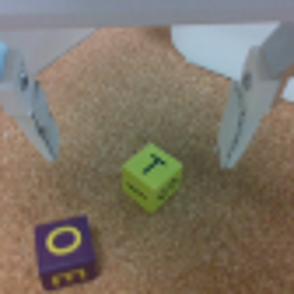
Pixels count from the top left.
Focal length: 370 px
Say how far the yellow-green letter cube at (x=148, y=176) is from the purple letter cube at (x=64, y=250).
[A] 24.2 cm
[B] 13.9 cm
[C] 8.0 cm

[C]

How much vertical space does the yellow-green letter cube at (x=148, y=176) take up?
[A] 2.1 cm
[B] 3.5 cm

[B]

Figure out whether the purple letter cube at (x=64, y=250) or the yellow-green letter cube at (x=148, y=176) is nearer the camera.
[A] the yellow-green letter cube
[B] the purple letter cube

[B]

